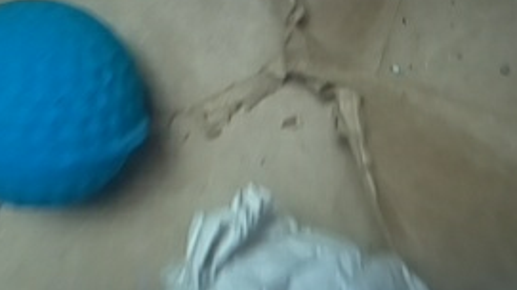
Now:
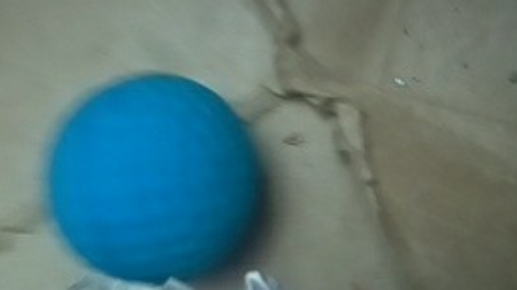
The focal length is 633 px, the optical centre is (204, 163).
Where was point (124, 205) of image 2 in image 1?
moved
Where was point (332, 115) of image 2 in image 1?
[332, 99]
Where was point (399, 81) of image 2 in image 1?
[396, 68]
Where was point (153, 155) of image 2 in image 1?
moved
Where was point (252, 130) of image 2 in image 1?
[251, 113]
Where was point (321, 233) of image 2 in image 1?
[318, 214]
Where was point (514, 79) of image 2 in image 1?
[504, 71]
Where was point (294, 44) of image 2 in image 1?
[302, 27]
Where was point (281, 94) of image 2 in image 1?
[282, 77]
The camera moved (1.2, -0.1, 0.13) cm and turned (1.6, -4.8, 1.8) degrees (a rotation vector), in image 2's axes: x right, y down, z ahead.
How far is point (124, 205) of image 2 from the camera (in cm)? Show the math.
Same point in image 1: it moved, so can't triangulate
Depth by eye ~ 11.0 cm
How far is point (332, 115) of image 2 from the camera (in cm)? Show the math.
Same point in image 1: (332, 99)
Lens distortion: small
Corrected for the turn = (332, 99) rotated by (-1.6, 4.8, -1.8) degrees = (386, 111)
Shift in x = 386 - 332 = 54 px
Pixels from centre = 386 - 204 = 182 px
Depth = (focal length * move right - pixels from centre * move ahead) / shift = (633 * 1.2 - 182 * 0.13) / 54 = (759.6 - 23.66) / 54 = 735.94 / 54 = 13.6 cm
